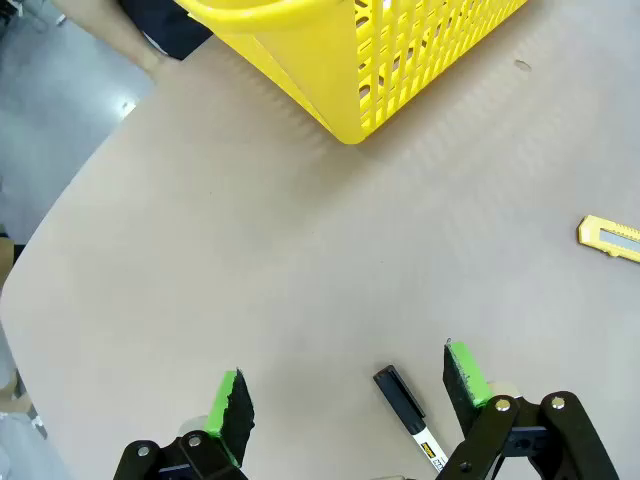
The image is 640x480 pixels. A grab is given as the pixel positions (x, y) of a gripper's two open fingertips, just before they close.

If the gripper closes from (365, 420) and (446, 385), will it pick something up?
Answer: Yes

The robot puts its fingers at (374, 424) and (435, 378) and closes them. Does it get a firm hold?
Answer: Yes

